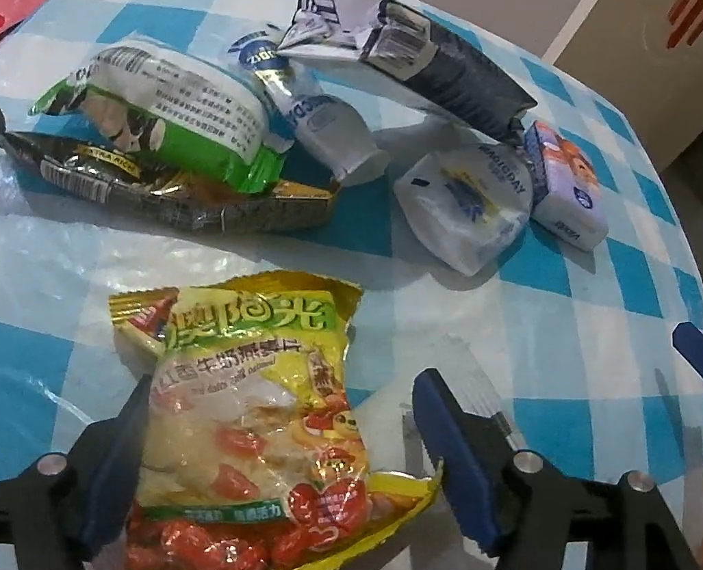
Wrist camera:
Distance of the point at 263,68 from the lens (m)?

roughly 0.151 m

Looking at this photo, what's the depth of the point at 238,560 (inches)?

roughly 3.0 in

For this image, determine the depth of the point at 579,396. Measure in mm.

roughly 181 mm

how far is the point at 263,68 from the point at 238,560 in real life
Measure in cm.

roughly 16.7 cm

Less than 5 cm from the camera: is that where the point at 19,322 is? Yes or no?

no

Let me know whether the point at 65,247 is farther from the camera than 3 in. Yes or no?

yes

